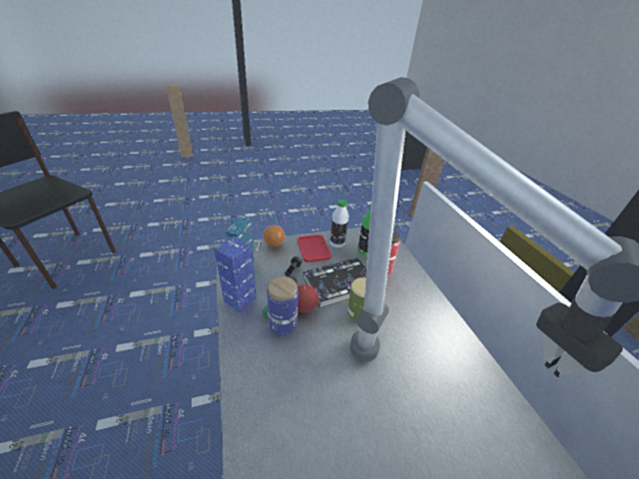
[INFO] the book at (334, 280) → point (465, 160) length (centimeters): 61.9
[INFO] the bottle at (339, 225) depth from viewpoint (centimeters): 108.4
[INFO] camera depth of the box at (236, 272) (centimeters): 79.4
[INFO] point (251, 285) compared to the tray at (314, 247), nearer: point (251, 285)
[INFO] distance to point (208, 428) minus distance to the book at (334, 280) (centimeters): 31.8
